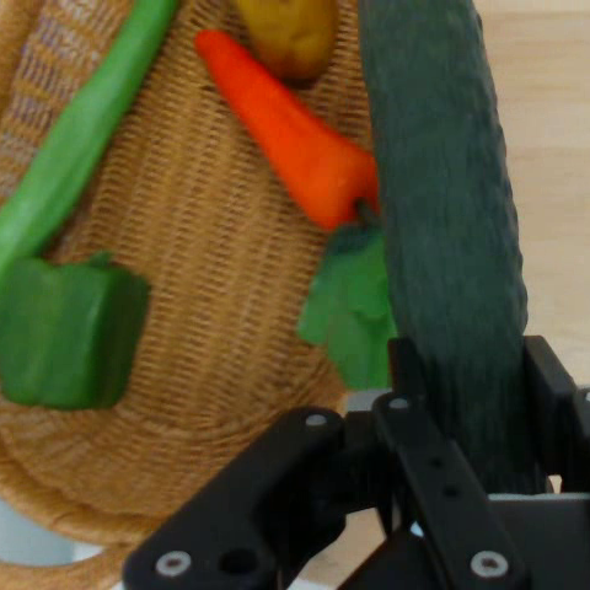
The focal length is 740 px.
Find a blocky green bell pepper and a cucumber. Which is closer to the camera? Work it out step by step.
Blocky green bell pepper: at (68, 320), depth ≈ 37.4 cm
Cucumber: at (459, 295), depth ≈ 18.0 cm
Comparison: 18.0 < 37.4
Answer: cucumber
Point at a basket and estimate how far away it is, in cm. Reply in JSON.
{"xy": [188, 205], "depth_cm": 43.4}
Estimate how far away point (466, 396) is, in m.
0.178
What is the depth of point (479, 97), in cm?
18.9
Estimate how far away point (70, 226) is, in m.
0.448
